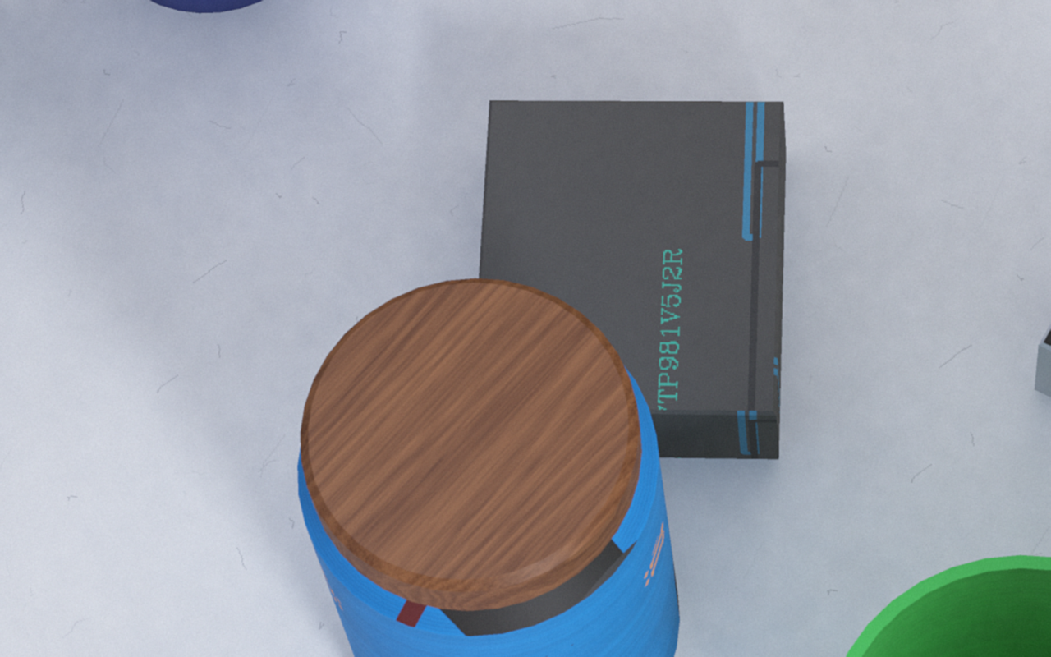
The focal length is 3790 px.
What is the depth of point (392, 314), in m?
0.80
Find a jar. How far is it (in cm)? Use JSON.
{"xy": [487, 482], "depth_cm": 78.6}
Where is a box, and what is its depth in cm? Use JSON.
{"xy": [655, 249], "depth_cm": 90.8}
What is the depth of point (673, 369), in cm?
89.5
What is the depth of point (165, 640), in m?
0.91
